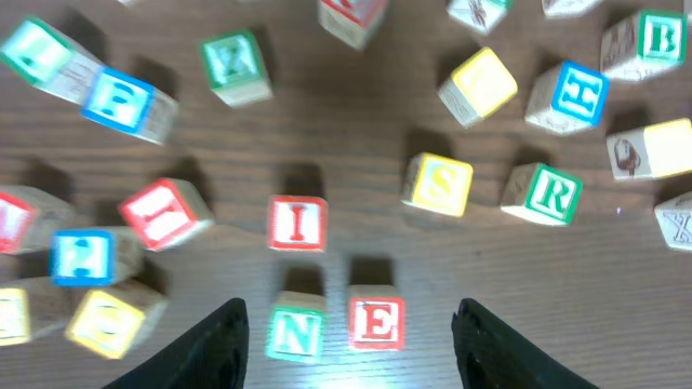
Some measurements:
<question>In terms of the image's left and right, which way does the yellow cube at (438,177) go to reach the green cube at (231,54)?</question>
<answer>Left</answer>
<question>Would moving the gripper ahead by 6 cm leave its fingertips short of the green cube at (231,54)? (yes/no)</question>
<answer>Yes</answer>
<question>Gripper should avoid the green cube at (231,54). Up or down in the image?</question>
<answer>Down</answer>
